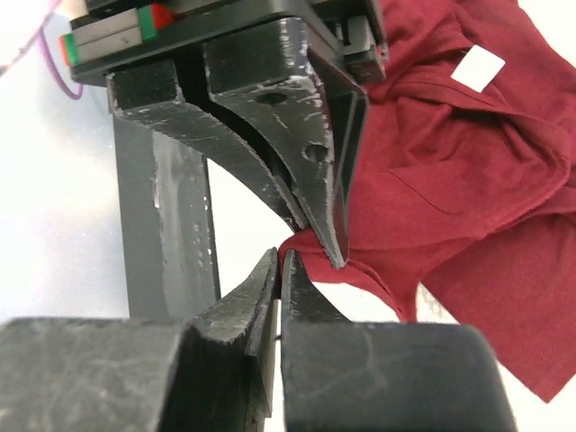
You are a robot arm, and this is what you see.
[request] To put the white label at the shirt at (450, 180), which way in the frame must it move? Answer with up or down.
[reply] Down
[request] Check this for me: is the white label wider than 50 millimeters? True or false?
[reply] False
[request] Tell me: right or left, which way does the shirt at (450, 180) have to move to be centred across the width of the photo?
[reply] Left
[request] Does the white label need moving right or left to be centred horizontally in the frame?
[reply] Left
